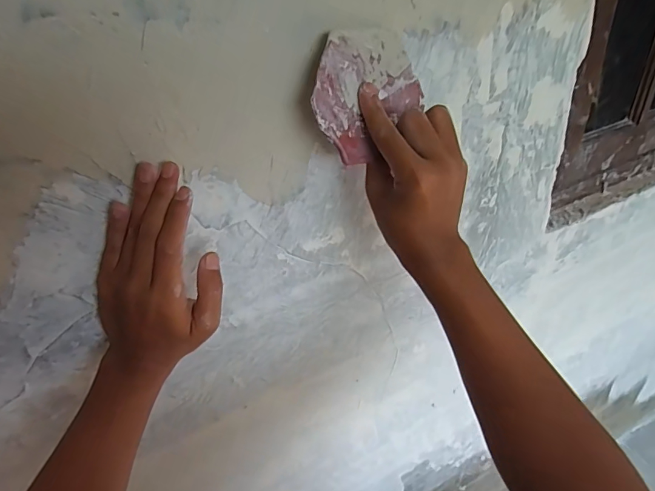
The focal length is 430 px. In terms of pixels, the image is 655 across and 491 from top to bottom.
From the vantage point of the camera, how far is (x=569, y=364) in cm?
89.8

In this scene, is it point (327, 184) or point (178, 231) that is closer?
point (178, 231)

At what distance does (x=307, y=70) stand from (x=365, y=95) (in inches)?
2.02

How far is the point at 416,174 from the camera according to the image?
305 mm

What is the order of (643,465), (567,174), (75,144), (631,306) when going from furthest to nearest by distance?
(643,465), (631,306), (567,174), (75,144)

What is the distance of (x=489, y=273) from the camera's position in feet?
1.918

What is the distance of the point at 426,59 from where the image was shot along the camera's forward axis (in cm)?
37.7

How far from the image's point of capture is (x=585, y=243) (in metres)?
0.666

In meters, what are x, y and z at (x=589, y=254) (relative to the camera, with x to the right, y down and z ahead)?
(0.422, 0.014, 0.691)

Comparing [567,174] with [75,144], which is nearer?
[75,144]

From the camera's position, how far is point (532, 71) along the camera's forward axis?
1.452ft

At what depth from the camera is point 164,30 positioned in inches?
10.91

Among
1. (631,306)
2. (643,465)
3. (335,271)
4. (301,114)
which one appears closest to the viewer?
(301,114)

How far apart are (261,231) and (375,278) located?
16.3 centimetres

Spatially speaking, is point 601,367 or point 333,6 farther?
point 601,367

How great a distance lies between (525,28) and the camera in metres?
0.411

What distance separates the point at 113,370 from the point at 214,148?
0.628 feet

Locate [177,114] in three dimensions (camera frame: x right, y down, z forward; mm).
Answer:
(-107, -94, 308)

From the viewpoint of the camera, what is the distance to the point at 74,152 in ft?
0.947

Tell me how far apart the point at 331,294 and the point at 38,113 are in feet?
1.009

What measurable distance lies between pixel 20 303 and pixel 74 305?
0.115 ft

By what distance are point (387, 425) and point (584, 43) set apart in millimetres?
579

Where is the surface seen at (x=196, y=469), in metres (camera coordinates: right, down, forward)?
(-0.159, 0.273, 0.524)
